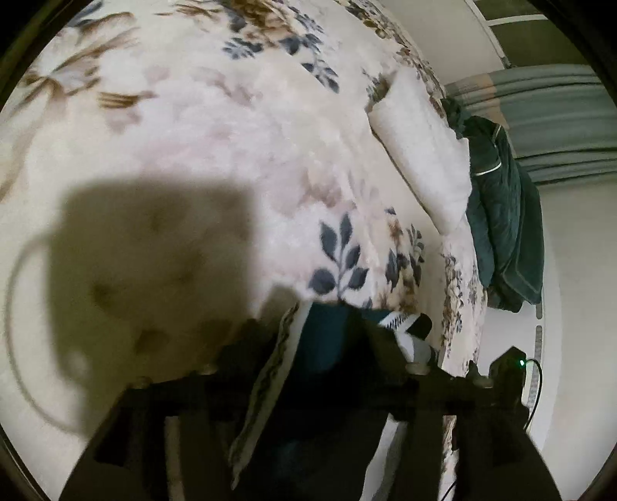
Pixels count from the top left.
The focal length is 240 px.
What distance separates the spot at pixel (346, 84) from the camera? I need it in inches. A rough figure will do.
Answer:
Approx. 9 in
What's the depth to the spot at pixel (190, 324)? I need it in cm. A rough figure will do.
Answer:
Approx. 10 cm
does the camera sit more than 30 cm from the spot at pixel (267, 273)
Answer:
No
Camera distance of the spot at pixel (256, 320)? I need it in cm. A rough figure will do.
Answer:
Approx. 12 cm
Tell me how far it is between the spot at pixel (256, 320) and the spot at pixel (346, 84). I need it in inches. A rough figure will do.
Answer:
Approx. 10 in
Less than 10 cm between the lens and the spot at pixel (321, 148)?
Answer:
No
